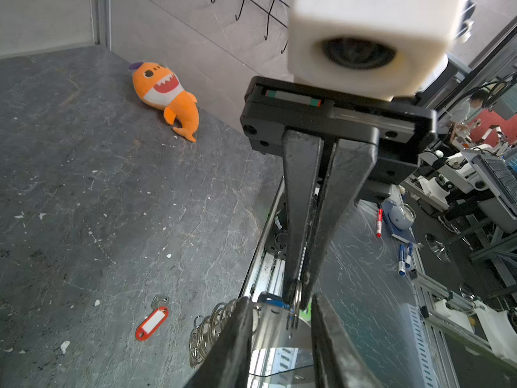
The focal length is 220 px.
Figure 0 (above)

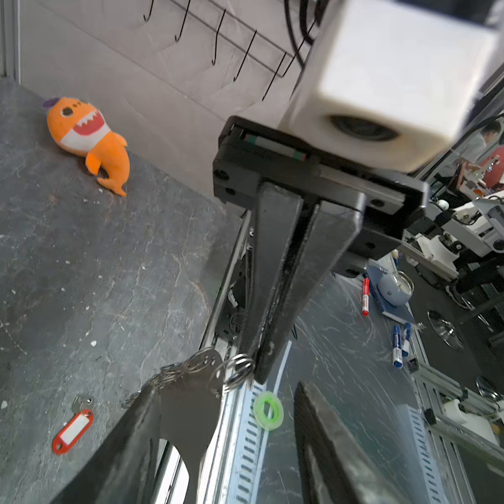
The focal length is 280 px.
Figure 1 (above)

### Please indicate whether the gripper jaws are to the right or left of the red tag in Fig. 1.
right

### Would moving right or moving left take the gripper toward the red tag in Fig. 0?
left

